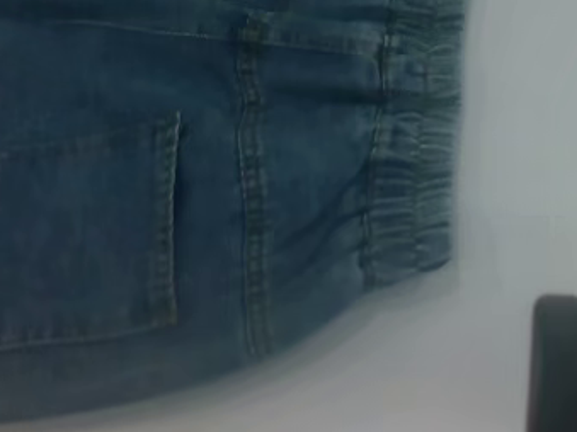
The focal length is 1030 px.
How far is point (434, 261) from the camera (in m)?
0.479
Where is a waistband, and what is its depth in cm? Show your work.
Location: (411, 114)
Edges: (384, 106), (460, 112)
Size in pixels = √((460 - 384)² + (112 - 106)²) = 76 px
Actual size ≈ 4.0 cm
Distance from the camera = focal length × actual size / size in pixels = 1030 × 4.0 / 76 = 54.2 cm
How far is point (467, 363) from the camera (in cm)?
46.7
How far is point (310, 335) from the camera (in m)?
0.472
